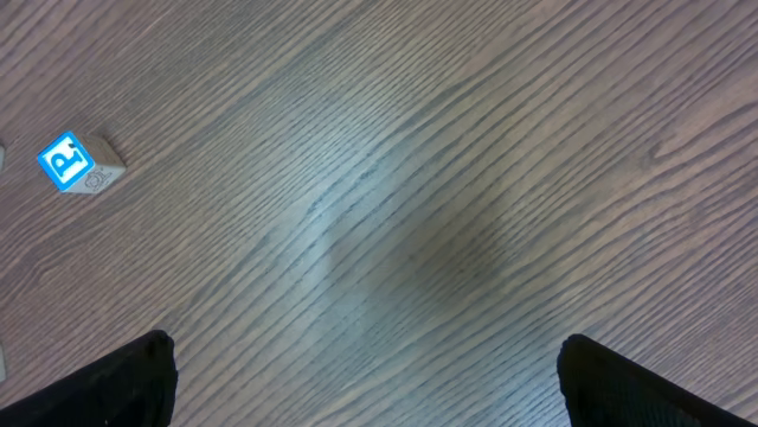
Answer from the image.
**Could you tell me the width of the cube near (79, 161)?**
1.6in

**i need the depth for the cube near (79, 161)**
9.8in

